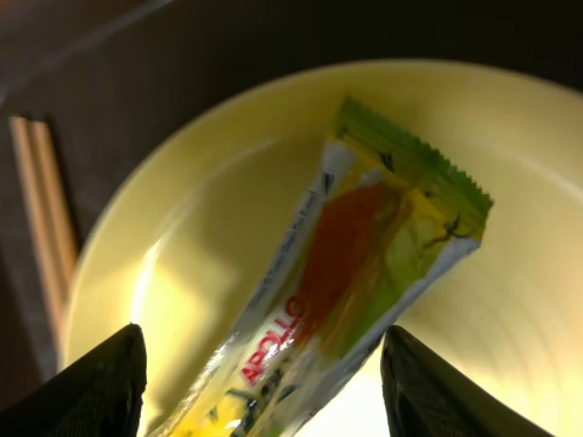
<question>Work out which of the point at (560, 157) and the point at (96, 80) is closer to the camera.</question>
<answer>The point at (560, 157)</answer>
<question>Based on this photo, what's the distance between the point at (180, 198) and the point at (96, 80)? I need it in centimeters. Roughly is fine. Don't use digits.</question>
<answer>Five centimetres</answer>
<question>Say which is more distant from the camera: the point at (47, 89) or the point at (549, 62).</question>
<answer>The point at (47, 89)</answer>
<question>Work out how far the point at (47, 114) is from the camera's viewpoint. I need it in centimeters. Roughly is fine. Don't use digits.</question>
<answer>Fourteen centimetres</answer>
